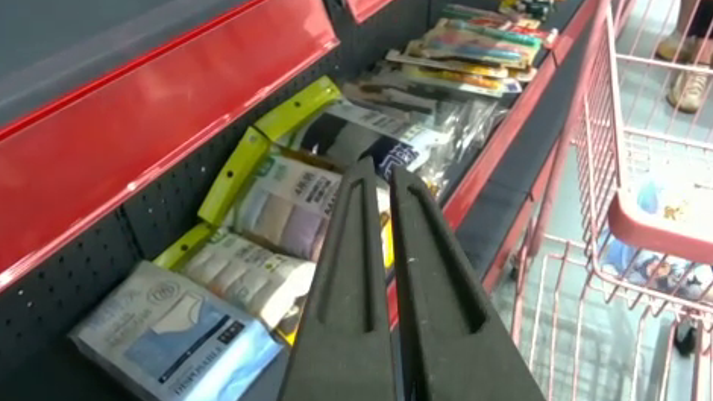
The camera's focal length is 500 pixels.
The surface at (49, 38) appears at a camera distance of 18.3 centimeters.
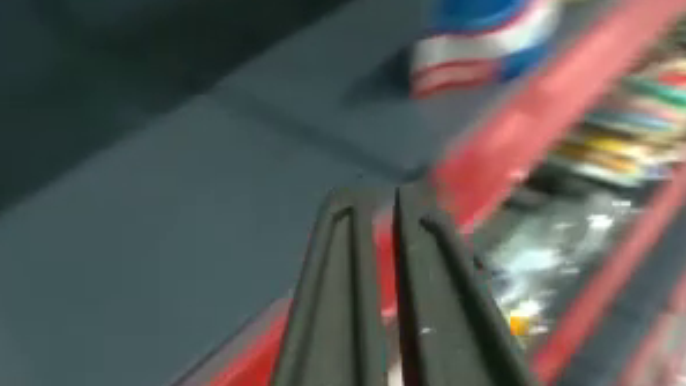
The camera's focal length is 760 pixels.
The surface at (222, 151) appears at a camera distance of 38.6 centimeters.
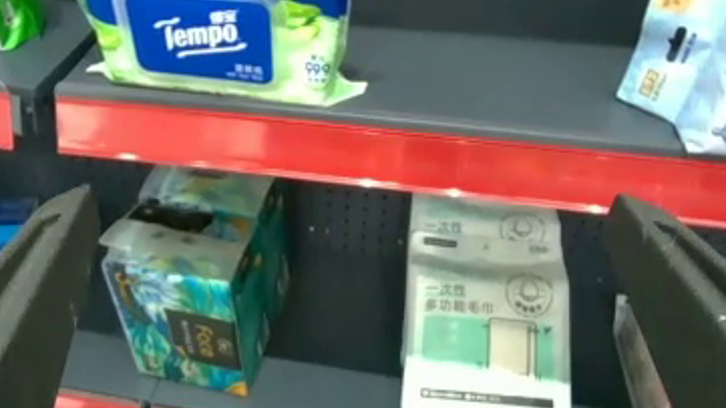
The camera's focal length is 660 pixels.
The surface at (242, 368) appears at a camera distance of 66.0 centimeters.
